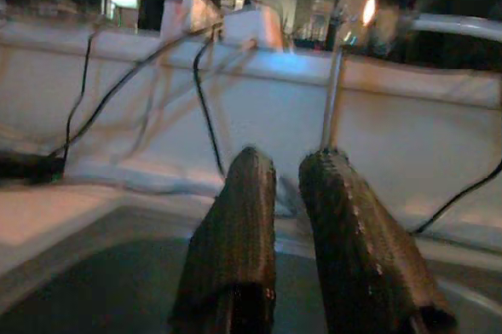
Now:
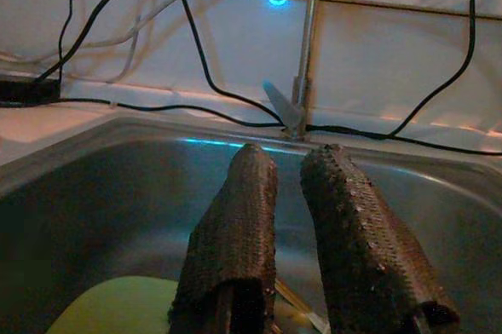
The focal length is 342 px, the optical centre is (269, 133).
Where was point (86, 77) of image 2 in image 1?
[93, 154]
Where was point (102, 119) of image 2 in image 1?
[104, 207]
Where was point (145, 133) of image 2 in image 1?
[149, 227]
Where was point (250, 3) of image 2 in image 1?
[267, 89]
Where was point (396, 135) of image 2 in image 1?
[423, 232]
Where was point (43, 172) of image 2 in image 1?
[27, 294]
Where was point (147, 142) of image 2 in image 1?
[150, 239]
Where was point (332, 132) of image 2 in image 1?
hidden
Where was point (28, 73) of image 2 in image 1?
[33, 150]
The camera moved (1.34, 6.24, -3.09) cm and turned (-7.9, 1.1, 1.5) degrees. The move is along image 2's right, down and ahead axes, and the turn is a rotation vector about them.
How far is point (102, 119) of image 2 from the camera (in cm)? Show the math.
Match in image 1: (104, 207)
Lens distortion: small
With the camera's turn undone = (104, 207) rotated by (7.9, -1.1, -1.5) degrees = (101, 164)
Disparity in y = 164 − 119 = 45 px
Pixels from centre = 164 − 133 = 31 px
Depth = (focal length × move down − pixels from centre × move ahead) ÷ disparity = (342 × 6.24 − 31 × (-3.09)) ÷ 45 = (2134.08 − (-95.79)) ÷ 45 = 2229.87 ÷ 45 = 49.6 cm
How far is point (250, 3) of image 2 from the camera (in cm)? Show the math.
Match in image 1: (267, 89)
Lens distortion: small
With the camera's turn undone = (267, 89) rotated by (7.9, -1.1, -1.5) degrees = (258, 40)
Disparity in y = 40 − 3 = 37 px
Pixels from centre = 40 − 133 = -93 px
Depth = (focal length × move down − pixels from centre × move ahead) ÷ disparity = (342 × 6.24 − (-93) × (-3.09)) ÷ 37 = (2134.08 − 287.37) ÷ 37 = 1846.71 ÷ 37 = 49.9 cm
